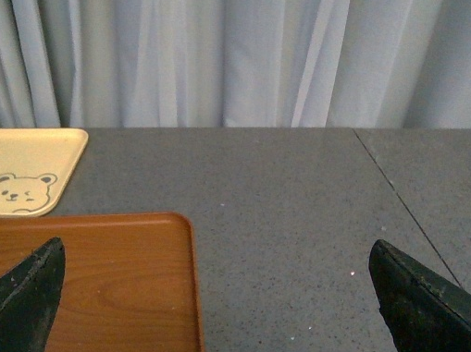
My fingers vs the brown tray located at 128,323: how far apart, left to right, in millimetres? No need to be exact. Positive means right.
-64

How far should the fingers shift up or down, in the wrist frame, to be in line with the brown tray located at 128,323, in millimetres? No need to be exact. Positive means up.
-234

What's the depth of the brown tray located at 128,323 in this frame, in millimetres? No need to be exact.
348

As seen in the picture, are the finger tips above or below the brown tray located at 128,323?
above

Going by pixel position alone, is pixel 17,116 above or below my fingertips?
above

